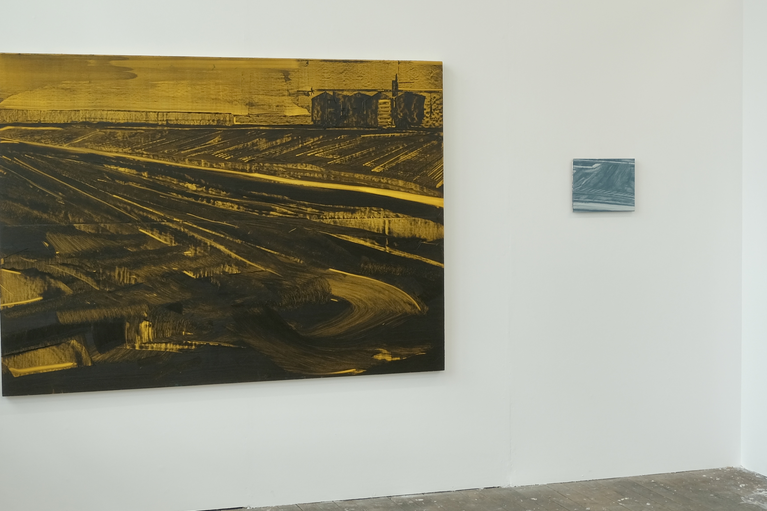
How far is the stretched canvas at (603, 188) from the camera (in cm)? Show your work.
Endpoints: (572, 184), (634, 184)
Real span ≈ 29.6 cm
Span in the image = 634 - 572 = 62 px
Focal length ≈ 1500 px
Distance from the camera = focal length * real span / span in the image = 1500 * 29.6 / 62 = 716.1 cm
